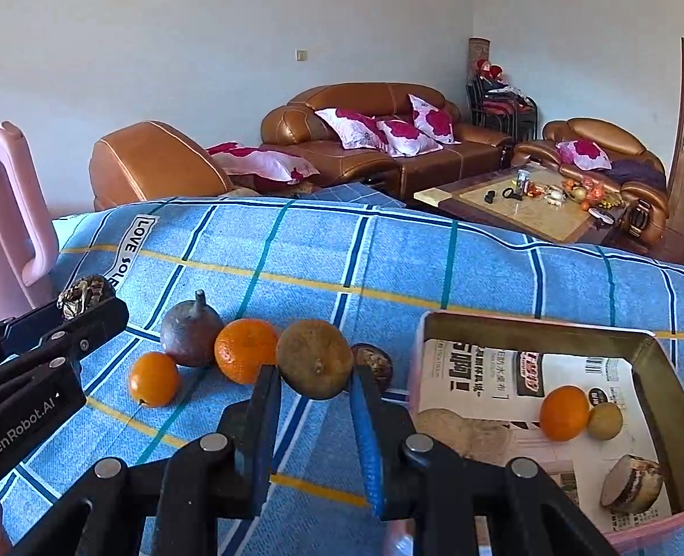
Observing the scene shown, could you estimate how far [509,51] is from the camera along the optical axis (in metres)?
3.178

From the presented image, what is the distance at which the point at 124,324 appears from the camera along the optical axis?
151 mm

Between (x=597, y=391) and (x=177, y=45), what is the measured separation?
97.15 inches

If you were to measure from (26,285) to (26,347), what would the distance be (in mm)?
217

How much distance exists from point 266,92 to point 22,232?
7.833 feet

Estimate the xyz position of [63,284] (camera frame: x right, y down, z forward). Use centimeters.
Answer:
(-32.4, 0.6, 31.8)

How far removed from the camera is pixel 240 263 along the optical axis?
30.4 cm

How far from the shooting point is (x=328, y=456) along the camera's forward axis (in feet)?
0.600

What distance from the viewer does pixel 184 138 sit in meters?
1.048

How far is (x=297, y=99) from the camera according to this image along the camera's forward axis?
7.743 feet

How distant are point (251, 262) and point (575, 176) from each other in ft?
9.969

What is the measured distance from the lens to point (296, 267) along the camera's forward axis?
29.6 centimetres

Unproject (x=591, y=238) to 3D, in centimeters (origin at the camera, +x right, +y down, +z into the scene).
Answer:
(104.2, -16.7, 119.1)

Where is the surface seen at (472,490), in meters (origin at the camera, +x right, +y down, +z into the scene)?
(0.030, 0.046, 0.063)

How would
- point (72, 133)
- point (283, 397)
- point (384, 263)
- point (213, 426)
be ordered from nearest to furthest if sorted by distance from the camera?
point (213, 426) < point (283, 397) < point (384, 263) < point (72, 133)

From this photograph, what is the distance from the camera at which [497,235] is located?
0.990 feet

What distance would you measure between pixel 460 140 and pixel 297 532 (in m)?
3.225

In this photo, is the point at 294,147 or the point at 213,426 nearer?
the point at 213,426

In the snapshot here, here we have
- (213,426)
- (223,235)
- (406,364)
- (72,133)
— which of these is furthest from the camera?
(72,133)

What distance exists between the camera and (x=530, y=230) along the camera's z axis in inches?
47.42

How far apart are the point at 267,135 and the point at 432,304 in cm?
235.5

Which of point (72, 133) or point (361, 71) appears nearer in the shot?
point (72, 133)

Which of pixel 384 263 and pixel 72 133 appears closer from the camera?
pixel 384 263
